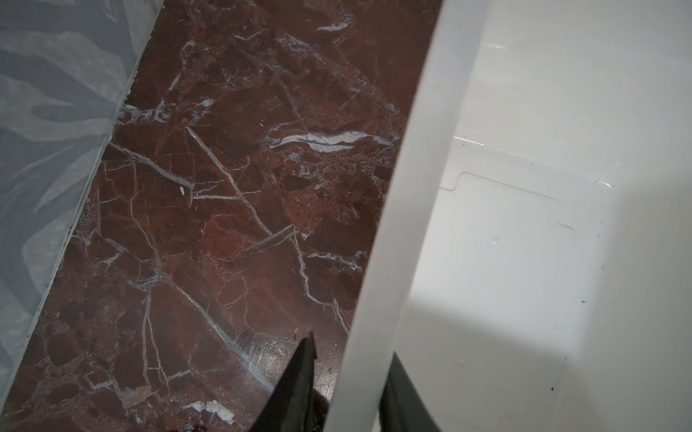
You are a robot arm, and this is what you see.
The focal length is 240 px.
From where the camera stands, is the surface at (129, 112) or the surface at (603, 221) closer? The surface at (603, 221).
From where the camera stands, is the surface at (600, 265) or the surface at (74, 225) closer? The surface at (600, 265).
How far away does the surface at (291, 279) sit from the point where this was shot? About 24.6 cm from the camera.
